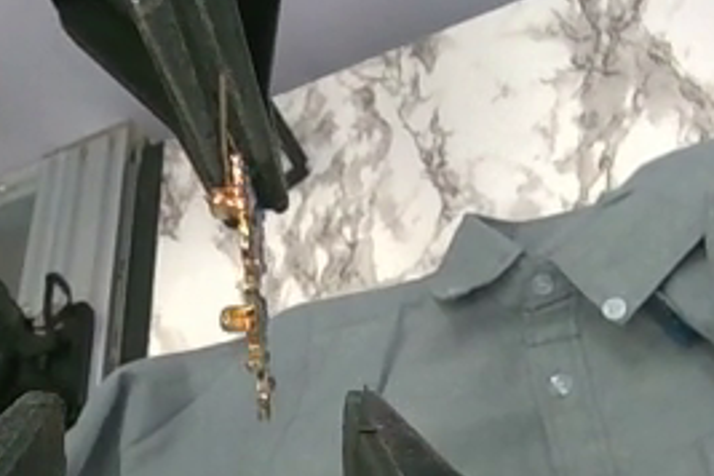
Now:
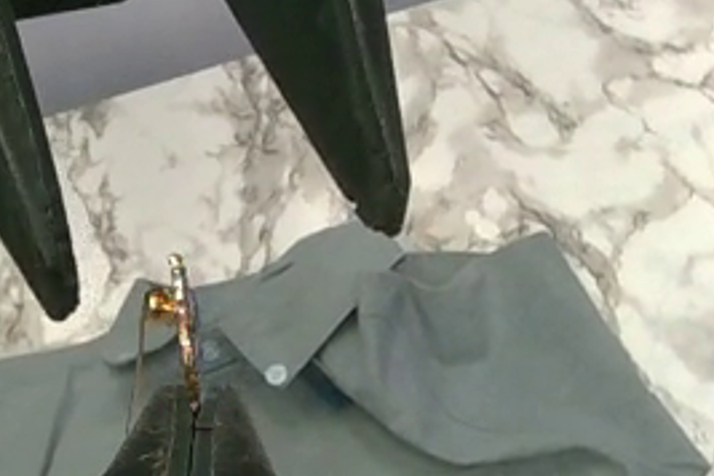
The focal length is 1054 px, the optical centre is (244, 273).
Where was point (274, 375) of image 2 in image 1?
[612, 310]
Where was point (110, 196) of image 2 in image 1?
[441, 131]
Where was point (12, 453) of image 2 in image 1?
[344, 388]
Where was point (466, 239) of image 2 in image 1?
out of view
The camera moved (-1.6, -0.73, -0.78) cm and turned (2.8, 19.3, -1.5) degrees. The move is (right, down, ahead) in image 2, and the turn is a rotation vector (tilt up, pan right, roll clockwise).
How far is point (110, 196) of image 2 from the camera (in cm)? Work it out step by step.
In image 1: (441, 131)
Lens distortion: small
Corrected for the turn = (441, 131) rotated by (-2.8, -19.3, 1.5) degrees = (85, 185)
Shift in x = 85 - 110 = -25 px
Pixels from centre = 85 - 244 = -159 px
Depth = (focal length × move right - pixels from centre × move ahead) / shift = (1054 × (-1.6) - (-159) × (-0.78)) / (-25) = (-1686.4 - 124.02) / (-25) = -1810.42 / (-25) = 72.4 cm
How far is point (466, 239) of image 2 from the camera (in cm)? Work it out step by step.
In image 1: out of view, so can't triangulate
Depth by eye ≈ 64.9 cm
